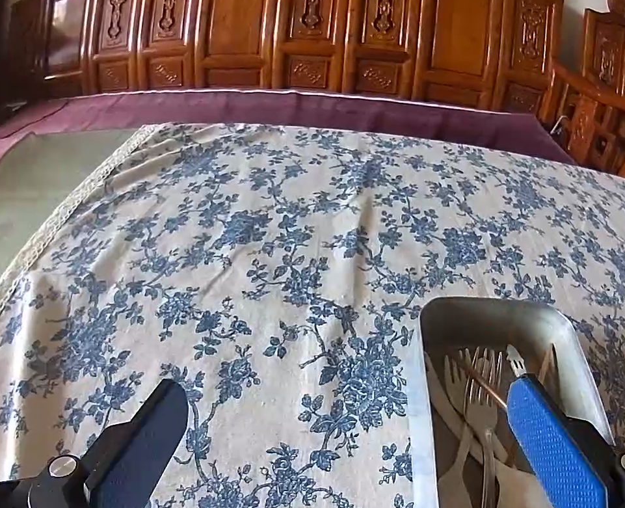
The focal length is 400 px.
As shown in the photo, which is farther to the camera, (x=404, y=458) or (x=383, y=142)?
(x=383, y=142)

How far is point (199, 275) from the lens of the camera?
35.4cm

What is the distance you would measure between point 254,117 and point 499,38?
2.631 feet

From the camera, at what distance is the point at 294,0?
3.496ft

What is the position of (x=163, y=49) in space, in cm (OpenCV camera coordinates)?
(-51.3, -68.8, 115.7)

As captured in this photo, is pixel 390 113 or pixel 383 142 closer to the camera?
pixel 383 142

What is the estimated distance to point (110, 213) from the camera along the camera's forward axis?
431mm

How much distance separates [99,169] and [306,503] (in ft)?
1.671

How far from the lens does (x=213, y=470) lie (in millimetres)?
218

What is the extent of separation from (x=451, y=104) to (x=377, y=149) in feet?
2.419

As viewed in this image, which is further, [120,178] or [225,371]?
[120,178]

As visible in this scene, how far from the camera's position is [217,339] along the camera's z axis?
300mm

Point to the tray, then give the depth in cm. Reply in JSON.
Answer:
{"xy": [431, 477], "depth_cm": 16.9}

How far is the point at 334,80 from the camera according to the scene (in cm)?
116.4

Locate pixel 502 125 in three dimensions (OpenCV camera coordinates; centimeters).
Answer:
(53.9, -37.8, 101.9)

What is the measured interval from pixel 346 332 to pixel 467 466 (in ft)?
0.460

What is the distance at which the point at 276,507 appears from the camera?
0.202 metres

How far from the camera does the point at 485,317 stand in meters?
0.271
